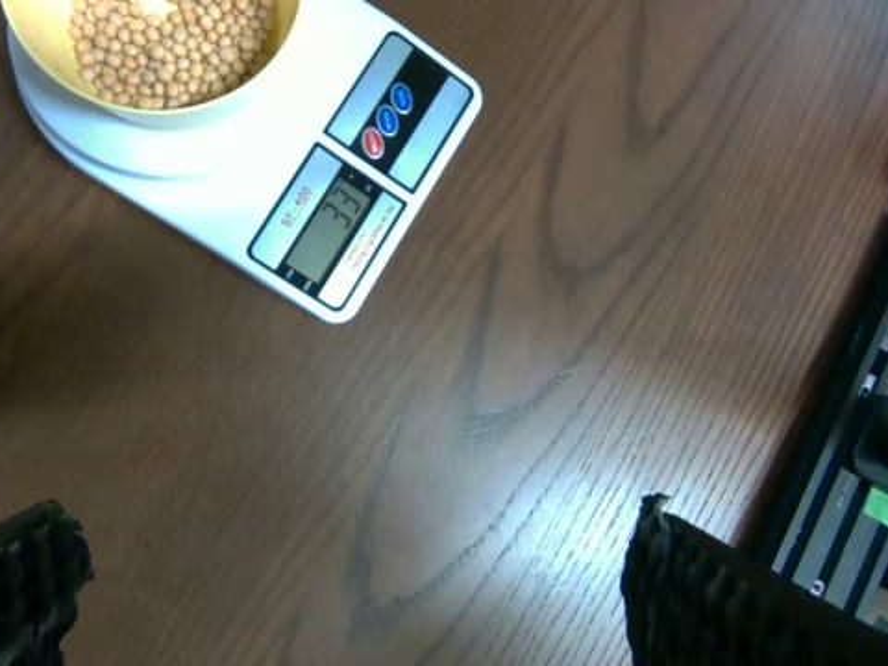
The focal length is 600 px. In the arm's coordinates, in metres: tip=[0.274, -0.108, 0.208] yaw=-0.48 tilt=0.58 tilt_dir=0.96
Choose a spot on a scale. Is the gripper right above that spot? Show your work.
Scale: pixel (291, 184)
Going straight down, the gripper lands at: (319, 449)
Offset right in the image ≈ -0.018 m
Offset up in the image ≈ 0.132 m
Image right, in the arm's axes = (cos(yaw), sin(yaw)) = (cos(-0.48), sin(-0.48)) = (0.887, -0.462)
Image up, in the arm's axes = (-sin(yaw), cos(yaw)) = (0.462, 0.887)
Move = offset right * image right + offset up * image up = -0.018 * (0.887, -0.462) + 0.132 * (0.462, 0.887) = (0.045, 0.125) m
Target = tip + move = (0.274, -0.108) + (0.045, 0.125) = (0.319, 0.017) m
Length of the move = sqrt(0.045^2 + 0.125^2) = 0.133 m
Lined up (within 0.02 m)? 0.133 >= 0.02, so no
